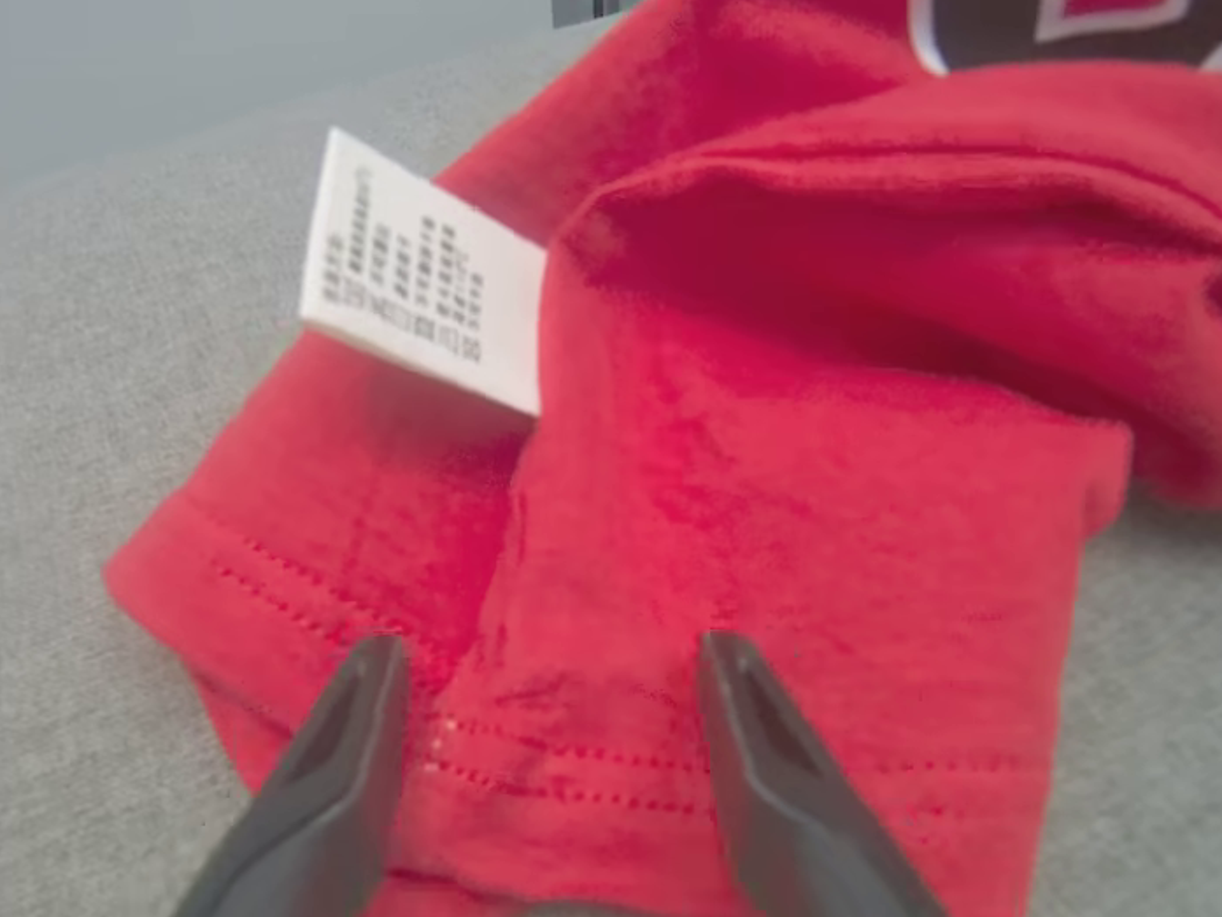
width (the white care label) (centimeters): 3
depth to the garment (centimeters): 10
